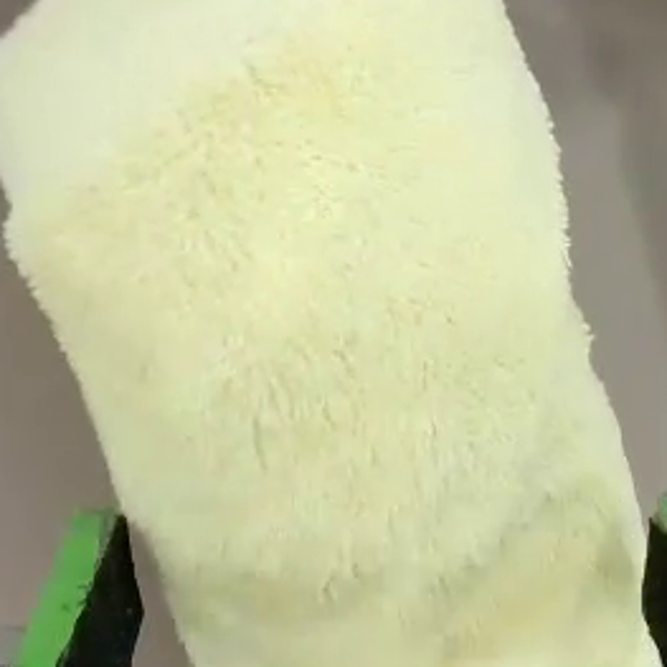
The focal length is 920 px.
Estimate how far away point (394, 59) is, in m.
0.109
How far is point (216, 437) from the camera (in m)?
0.119
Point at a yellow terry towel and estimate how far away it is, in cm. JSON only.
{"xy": [267, 133], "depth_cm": 10.8}
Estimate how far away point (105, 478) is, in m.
0.176
